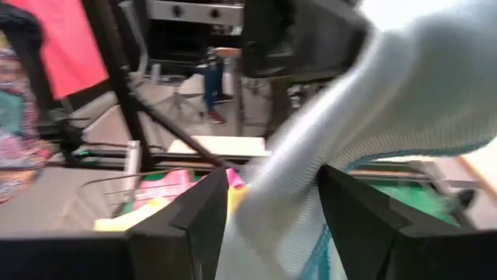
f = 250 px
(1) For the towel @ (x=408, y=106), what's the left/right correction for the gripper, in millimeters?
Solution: 55 millimeters right or so.
